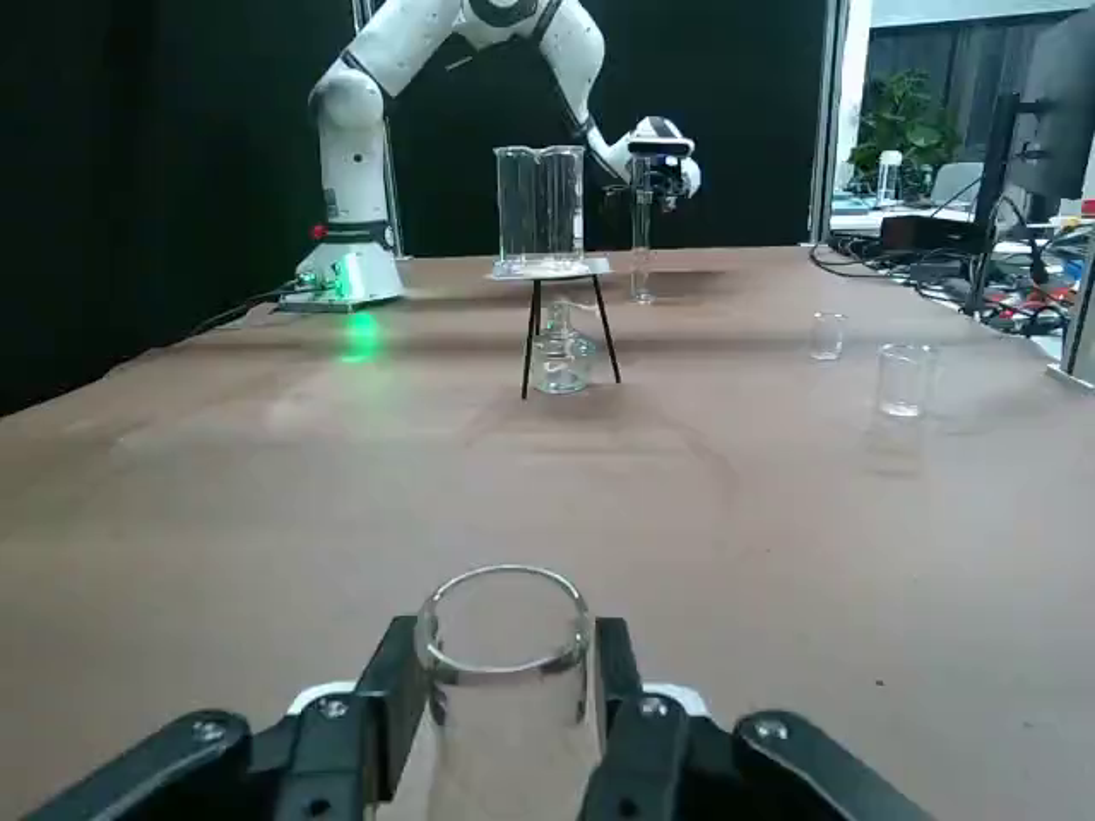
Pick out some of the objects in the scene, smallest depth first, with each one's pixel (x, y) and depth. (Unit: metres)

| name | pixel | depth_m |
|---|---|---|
| small clear glass cup | [905, 372] | 0.610 |
| clear glass flask | [562, 356] | 0.710 |
| small clear glass cup | [827, 341] | 0.800 |

